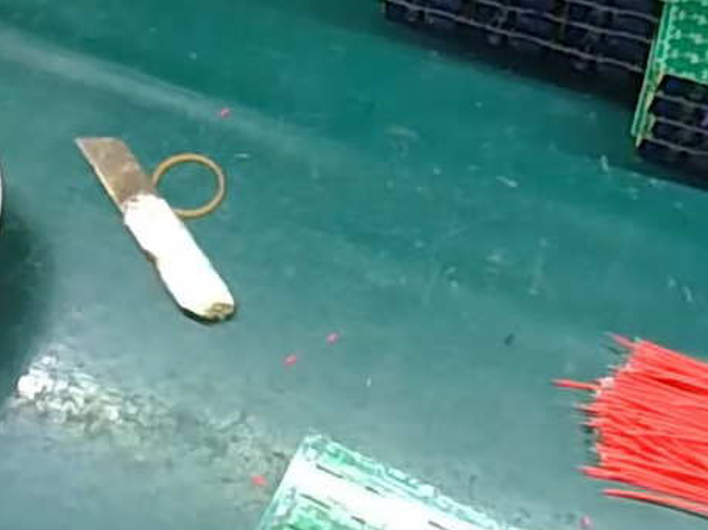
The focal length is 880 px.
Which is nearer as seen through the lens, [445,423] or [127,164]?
[445,423]

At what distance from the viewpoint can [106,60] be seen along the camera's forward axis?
0.39m

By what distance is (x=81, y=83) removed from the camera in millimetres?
382

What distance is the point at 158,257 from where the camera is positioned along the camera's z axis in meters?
0.34

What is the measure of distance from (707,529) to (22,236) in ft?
0.90

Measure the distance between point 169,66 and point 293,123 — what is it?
6.5cm

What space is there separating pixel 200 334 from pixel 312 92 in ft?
0.41

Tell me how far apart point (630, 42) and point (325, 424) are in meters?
0.21

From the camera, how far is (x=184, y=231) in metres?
0.35

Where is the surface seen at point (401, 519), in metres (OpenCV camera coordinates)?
(0.015, 0.083, 0.291)

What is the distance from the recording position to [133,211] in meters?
0.35

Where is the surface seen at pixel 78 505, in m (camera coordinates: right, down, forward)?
(-0.093, 0.081, 0.295)

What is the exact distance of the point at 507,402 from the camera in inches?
12.89

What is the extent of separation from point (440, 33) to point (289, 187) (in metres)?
0.11

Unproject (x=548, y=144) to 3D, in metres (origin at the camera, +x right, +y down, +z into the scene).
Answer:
(0.083, -0.052, 0.386)

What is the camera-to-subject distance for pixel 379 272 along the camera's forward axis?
35.0 cm

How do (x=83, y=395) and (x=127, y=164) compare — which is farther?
(x=127, y=164)

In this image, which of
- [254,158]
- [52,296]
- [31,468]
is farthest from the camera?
[254,158]

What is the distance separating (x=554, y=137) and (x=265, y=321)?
15.2 centimetres

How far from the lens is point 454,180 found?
1.224 feet

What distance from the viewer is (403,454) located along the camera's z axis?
31.4cm

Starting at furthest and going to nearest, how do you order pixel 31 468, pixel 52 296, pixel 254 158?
pixel 254 158 > pixel 52 296 > pixel 31 468

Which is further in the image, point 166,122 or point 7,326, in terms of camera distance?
point 166,122
